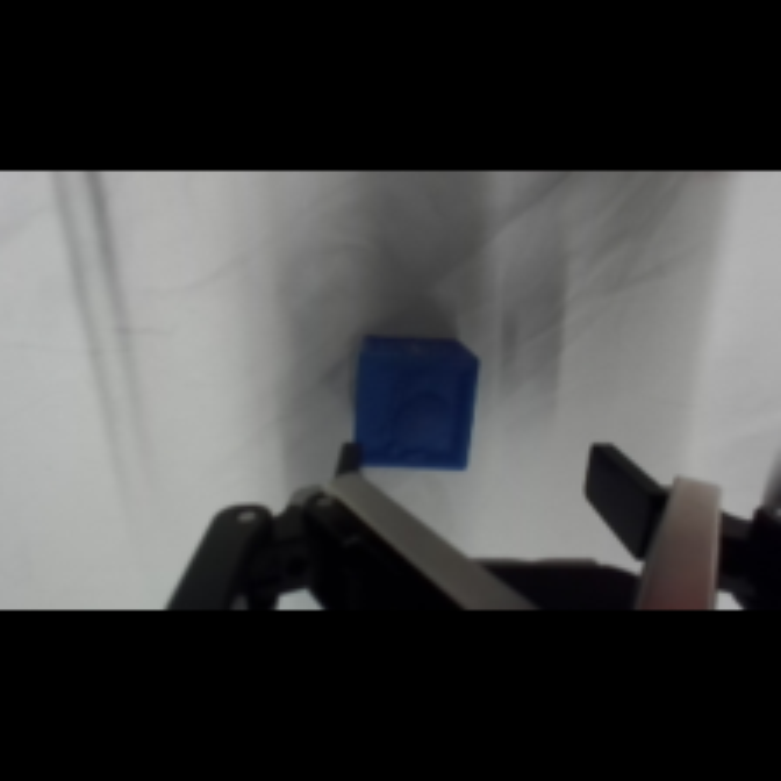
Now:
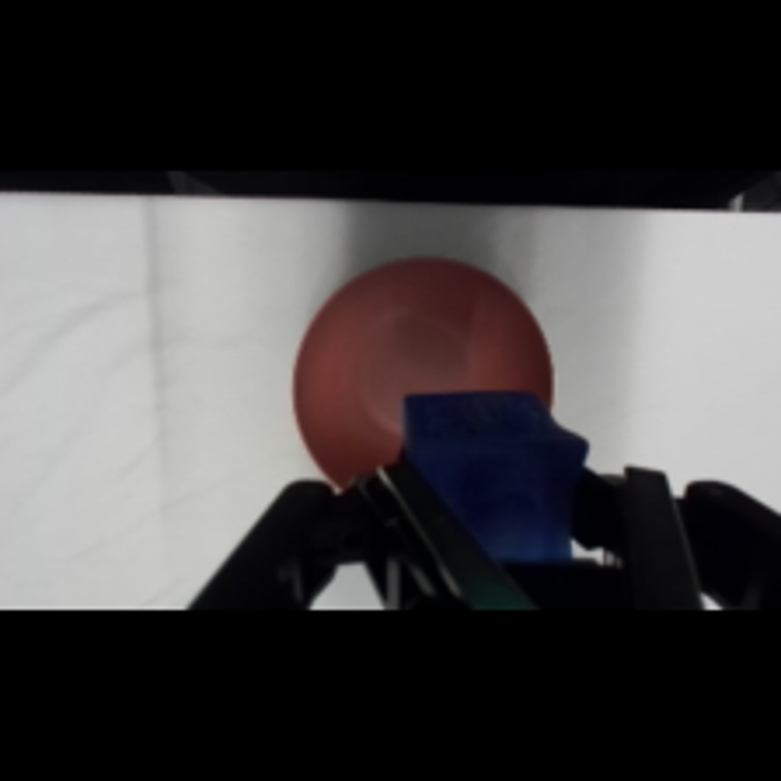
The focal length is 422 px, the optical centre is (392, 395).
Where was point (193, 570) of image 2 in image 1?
[379, 303]
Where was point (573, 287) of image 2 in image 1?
out of view
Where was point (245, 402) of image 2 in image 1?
out of view
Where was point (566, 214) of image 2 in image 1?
out of view
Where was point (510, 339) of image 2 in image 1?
out of view
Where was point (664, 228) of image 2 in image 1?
out of view
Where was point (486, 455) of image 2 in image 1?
moved
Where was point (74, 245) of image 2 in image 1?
out of view
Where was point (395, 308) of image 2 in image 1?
out of view
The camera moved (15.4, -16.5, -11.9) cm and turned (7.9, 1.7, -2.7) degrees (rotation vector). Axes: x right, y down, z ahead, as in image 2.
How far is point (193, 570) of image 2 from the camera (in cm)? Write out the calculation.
Same point in image 1: (379, 303)
Lens distortion: small
With the camera's turn undone = (379, 303) rotated by (-7.9, -1.7, 2.7) degrees = (370, 362)
Parallax in y = 362 - 570 = -208 px
Pixels from centre = 362 - 395 = -33 px
Depth = (focal length * move down - pixels from centre * move ahead) / parallax = (422 * (-16.5) - (-33) * (-11.9)) / (-208) = (-6963 - 392.7) / (-208) = -7355.7 / (-208) = 35.4 cm
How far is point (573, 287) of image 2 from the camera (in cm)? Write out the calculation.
Same point in image 1: out of view, so can't triangulate
Depth by eye: about 34.0 cm
